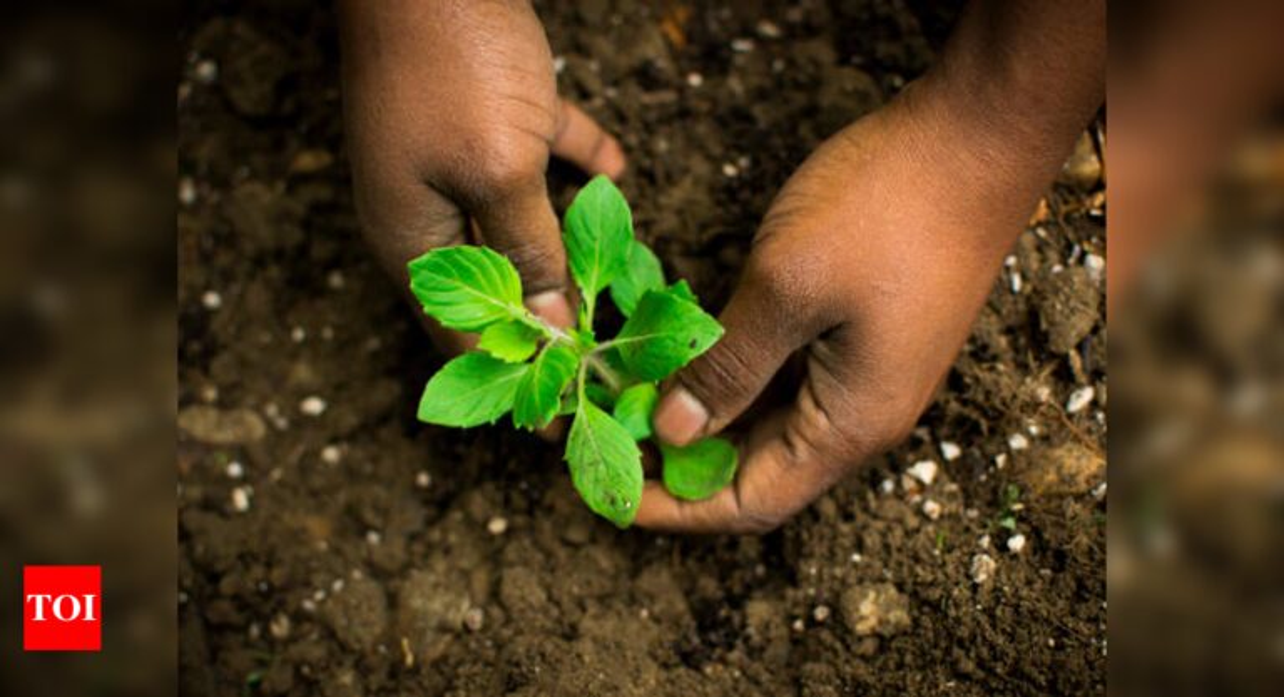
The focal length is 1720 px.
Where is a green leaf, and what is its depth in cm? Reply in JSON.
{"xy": [604, 465], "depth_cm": 52.9}
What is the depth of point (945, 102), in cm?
57.4
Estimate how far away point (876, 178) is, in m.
0.57
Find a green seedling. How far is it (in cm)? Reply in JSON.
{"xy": [575, 355], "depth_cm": 54.3}
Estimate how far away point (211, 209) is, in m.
0.67
